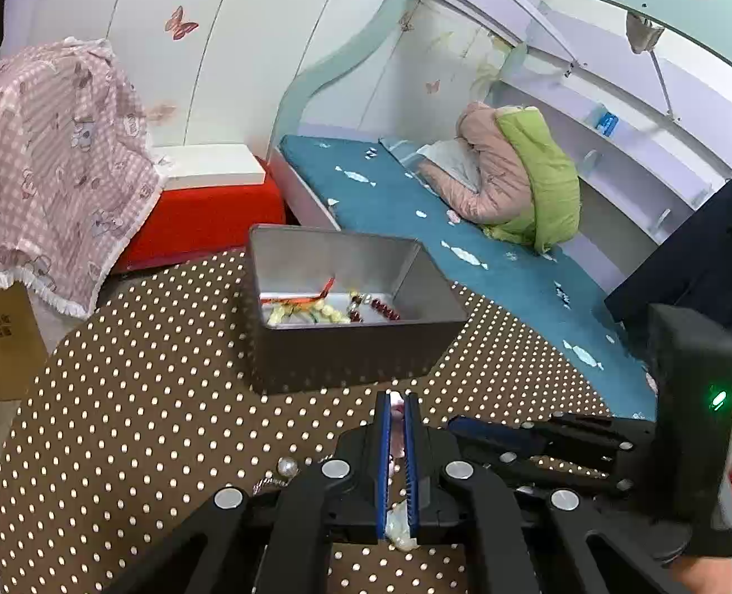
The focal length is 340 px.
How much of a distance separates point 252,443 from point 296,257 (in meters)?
0.139

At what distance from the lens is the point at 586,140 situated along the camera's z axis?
1294 mm

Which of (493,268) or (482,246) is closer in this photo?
(493,268)

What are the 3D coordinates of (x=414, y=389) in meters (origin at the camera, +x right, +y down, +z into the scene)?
(0.037, 0.072, 0.257)

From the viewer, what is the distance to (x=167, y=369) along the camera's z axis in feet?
0.650

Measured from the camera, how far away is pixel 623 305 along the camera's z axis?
101.1 cm

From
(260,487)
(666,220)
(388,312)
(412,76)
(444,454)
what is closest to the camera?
(444,454)

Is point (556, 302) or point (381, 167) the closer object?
point (556, 302)

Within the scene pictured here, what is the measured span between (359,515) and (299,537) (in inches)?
0.66

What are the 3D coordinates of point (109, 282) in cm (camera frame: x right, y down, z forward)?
(-94.7, -6.7, 100.3)

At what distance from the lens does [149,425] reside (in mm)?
167

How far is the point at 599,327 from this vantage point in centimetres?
108.8

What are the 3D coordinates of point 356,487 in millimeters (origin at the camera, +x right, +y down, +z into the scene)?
(-3, 46, 73)

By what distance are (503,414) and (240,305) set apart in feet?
0.775

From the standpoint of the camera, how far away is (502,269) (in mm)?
1108

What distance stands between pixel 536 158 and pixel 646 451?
4.320ft

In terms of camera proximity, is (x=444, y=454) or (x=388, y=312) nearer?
(x=444, y=454)

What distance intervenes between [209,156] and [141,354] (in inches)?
45.33

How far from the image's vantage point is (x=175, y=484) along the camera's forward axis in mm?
149

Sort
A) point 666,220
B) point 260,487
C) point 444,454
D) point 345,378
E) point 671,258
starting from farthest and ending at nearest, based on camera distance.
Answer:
point 666,220, point 671,258, point 345,378, point 260,487, point 444,454

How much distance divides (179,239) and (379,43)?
112.6 cm

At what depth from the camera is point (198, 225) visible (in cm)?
106.5

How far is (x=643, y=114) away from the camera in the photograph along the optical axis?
3.441ft
